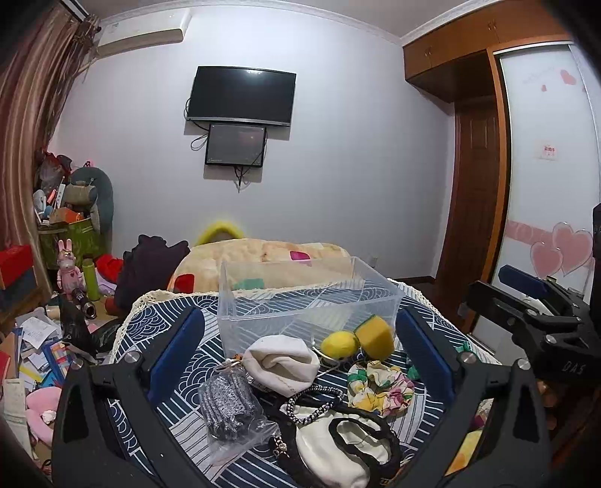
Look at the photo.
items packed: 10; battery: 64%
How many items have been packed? 10 items
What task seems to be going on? probably sorting items into a bin
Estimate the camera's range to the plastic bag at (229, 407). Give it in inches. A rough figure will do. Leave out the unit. 6
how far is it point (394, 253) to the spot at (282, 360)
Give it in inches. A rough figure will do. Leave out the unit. 81
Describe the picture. A robot's grippers reach over a patterned cloth with a clear plastic bin and assorted small items in a cluttered room with a wall-mounted TV.
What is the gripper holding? nothing
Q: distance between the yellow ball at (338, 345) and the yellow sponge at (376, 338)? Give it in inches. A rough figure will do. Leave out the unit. 2
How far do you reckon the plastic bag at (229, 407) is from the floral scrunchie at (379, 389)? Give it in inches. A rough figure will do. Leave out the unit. 6
